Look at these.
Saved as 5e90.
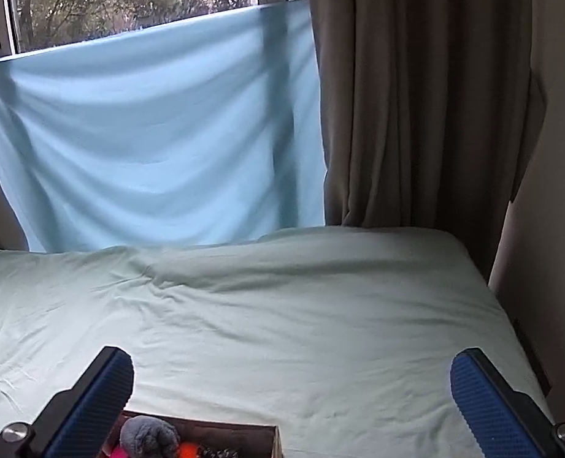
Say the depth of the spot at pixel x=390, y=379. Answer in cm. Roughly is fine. 61
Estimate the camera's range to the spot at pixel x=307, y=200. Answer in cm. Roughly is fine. 119
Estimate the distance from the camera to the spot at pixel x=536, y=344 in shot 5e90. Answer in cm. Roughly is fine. 78
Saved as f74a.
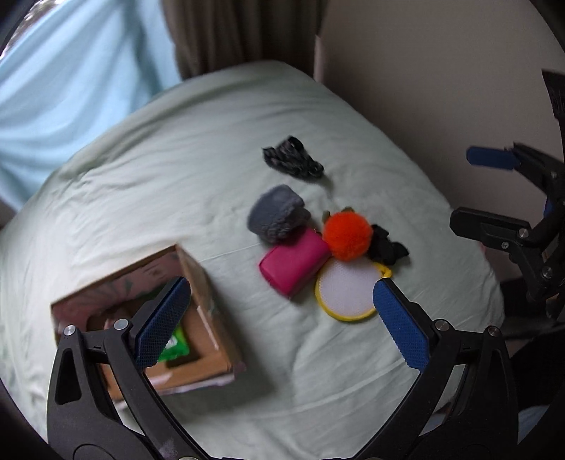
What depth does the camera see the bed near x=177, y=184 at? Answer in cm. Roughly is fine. 40
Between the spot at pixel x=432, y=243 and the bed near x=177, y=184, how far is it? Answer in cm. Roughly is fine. 51
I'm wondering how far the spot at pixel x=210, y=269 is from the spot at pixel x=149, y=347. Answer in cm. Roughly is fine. 27
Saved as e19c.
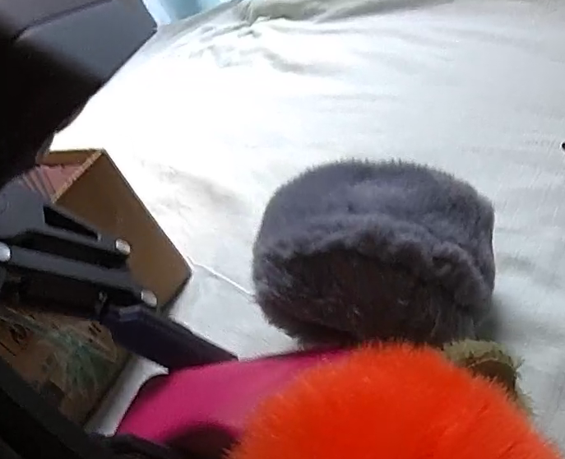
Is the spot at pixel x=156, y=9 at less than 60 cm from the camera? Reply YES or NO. NO
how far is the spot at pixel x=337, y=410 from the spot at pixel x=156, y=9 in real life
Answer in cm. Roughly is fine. 146
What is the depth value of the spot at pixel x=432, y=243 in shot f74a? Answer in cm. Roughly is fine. 34
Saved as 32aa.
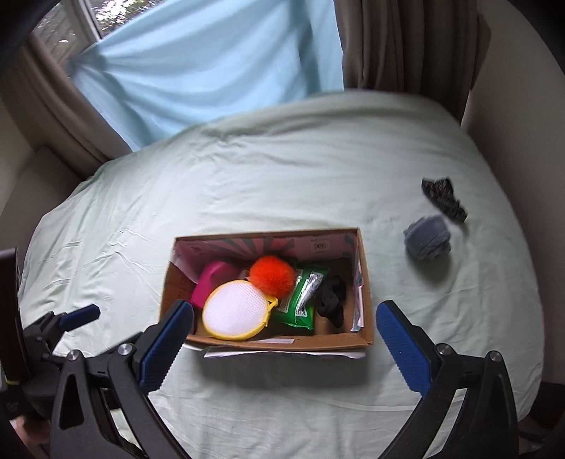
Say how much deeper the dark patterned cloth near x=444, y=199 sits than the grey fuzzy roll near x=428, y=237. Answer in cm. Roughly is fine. 6
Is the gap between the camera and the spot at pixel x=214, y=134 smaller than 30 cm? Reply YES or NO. NO
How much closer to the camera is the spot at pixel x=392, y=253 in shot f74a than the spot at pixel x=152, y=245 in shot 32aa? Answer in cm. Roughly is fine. 19
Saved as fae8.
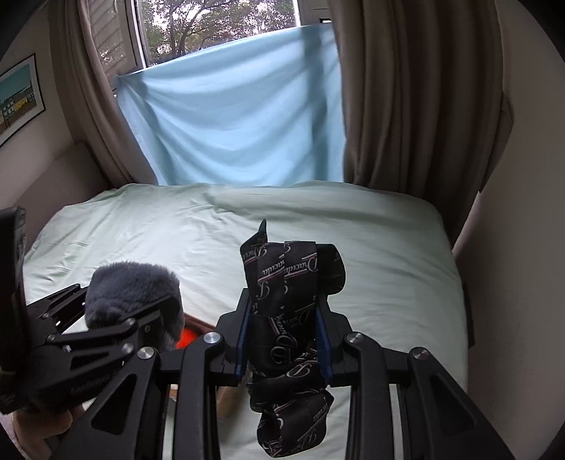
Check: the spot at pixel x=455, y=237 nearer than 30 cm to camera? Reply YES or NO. NO
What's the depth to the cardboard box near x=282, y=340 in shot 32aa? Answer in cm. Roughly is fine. 28
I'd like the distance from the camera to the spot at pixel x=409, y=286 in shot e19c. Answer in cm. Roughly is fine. 15
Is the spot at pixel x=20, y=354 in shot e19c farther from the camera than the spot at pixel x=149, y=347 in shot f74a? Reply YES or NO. YES
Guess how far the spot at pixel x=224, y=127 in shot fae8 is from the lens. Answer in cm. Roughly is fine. 93
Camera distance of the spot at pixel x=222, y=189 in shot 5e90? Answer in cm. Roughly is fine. 117
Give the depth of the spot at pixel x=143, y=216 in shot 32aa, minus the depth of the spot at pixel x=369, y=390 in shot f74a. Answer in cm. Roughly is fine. 32
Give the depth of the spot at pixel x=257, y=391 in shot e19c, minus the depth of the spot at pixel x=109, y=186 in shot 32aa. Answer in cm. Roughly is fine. -58
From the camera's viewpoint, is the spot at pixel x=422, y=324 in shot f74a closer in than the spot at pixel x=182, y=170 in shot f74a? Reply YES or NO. YES
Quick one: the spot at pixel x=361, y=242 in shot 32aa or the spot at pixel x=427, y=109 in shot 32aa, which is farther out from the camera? spot at pixel x=427, y=109 in shot 32aa
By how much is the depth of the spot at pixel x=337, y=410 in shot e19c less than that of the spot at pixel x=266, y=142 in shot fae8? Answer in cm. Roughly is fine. 86
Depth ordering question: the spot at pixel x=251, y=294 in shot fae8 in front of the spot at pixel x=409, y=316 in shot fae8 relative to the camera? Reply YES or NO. YES
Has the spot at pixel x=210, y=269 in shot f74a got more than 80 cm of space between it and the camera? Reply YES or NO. NO
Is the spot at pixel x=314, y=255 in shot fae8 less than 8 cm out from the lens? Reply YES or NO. NO
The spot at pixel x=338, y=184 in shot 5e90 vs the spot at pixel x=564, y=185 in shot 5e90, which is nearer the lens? spot at pixel x=564, y=185 in shot 5e90
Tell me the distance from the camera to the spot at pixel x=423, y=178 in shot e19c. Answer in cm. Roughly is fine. 17
